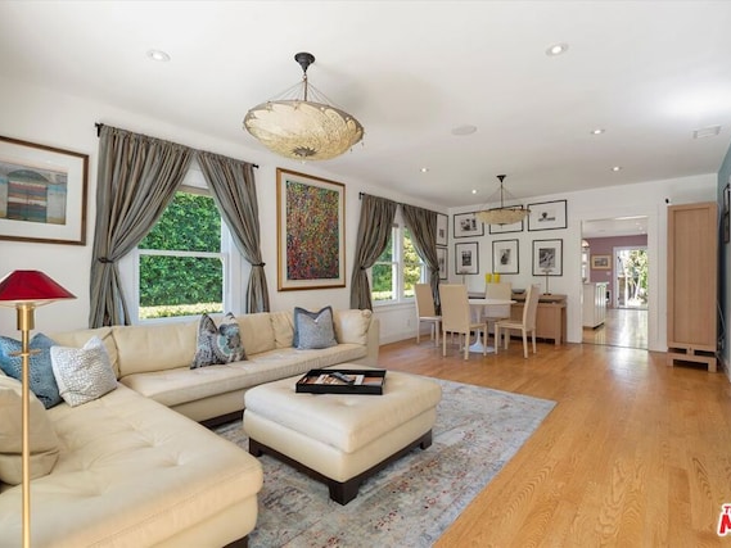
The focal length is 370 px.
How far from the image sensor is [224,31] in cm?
224

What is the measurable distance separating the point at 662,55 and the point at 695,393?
311cm

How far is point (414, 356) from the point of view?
5.36m

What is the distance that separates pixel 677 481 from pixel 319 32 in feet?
10.8

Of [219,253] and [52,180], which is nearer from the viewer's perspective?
[52,180]

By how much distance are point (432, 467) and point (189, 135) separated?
3.69 m

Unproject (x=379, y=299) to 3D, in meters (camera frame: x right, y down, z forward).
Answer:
(0.24, 0.43, 6.31)

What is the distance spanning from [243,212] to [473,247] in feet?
16.3

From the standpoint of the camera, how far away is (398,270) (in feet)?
21.9

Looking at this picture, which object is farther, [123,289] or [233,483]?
[123,289]

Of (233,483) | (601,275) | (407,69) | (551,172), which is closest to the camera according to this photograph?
(233,483)

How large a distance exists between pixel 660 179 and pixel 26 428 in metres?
7.22

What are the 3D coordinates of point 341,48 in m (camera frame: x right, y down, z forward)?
(-0.15, -1.43, 2.37)

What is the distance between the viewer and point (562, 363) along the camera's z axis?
4842 millimetres

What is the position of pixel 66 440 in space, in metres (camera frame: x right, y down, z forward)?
(-1.37, 0.77, 1.73)

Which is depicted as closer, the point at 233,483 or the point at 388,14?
the point at 233,483

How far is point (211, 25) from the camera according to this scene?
2.19 m

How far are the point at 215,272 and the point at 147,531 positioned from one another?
312 centimetres

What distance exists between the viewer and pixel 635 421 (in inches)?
116

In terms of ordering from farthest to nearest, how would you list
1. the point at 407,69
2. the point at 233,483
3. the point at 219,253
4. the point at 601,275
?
1. the point at 601,275
2. the point at 219,253
3. the point at 407,69
4. the point at 233,483

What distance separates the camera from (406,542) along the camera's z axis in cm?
166

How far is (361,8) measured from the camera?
6.63ft

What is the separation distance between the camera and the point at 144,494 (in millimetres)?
1264
